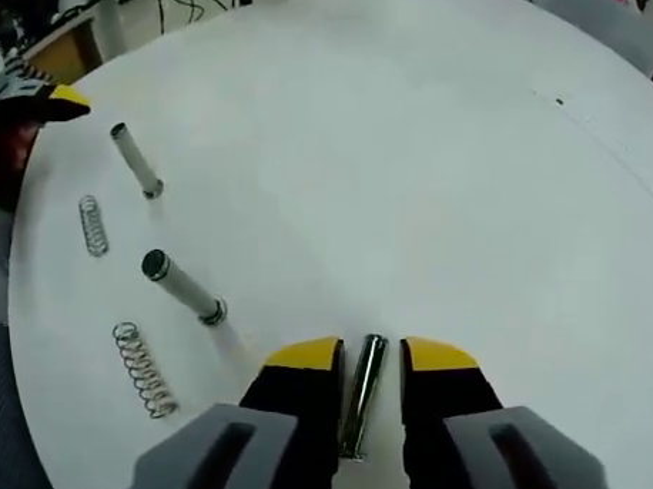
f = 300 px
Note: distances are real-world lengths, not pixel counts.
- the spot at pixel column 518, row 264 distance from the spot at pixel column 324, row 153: 5.7 inches
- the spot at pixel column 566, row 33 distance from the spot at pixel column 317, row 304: 32.0 inches
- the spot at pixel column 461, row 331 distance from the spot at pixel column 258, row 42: 14.8 inches
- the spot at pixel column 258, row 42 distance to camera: 12.2 inches
